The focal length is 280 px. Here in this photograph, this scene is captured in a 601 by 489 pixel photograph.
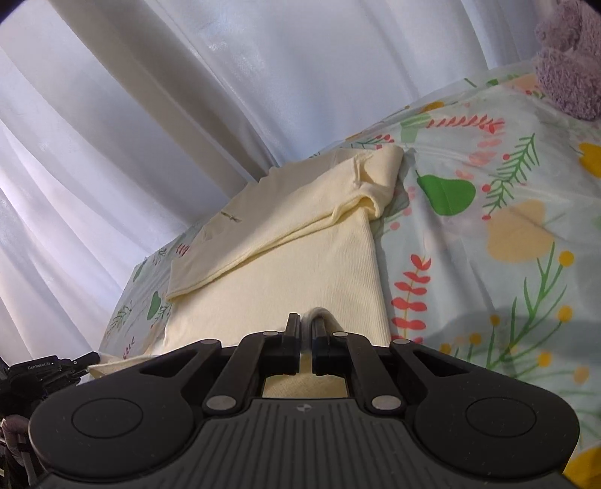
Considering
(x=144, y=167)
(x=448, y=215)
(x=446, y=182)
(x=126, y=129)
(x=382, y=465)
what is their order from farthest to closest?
(x=144, y=167), (x=126, y=129), (x=446, y=182), (x=448, y=215), (x=382, y=465)

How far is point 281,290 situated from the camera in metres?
0.335

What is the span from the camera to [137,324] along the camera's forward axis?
0.571m

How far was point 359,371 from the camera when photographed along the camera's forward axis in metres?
0.071

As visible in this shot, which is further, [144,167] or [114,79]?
[144,167]

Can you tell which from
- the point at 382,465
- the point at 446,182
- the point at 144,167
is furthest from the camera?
the point at 144,167

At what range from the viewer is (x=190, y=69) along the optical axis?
1.392ft

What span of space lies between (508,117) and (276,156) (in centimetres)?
46.4

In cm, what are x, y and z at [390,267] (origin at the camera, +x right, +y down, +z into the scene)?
(8.6, 1.3, 26.9)

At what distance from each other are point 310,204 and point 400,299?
8.10 inches

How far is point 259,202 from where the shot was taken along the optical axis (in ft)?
1.703

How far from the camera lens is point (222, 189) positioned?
62.6cm

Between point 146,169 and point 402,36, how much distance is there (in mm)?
616

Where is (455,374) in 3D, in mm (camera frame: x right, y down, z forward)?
(40, 32, 62)

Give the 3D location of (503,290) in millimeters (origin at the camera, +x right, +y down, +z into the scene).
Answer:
(158, 29, 180)

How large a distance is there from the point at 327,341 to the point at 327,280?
0.204 m

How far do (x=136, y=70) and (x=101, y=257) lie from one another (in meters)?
0.625

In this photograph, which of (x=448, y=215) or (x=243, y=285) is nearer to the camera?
(x=448, y=215)

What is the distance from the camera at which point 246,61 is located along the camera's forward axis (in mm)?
423

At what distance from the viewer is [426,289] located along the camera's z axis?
23.1 centimetres

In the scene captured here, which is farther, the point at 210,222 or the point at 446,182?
the point at 210,222

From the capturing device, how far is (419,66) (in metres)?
0.409

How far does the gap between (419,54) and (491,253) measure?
41.6 centimetres
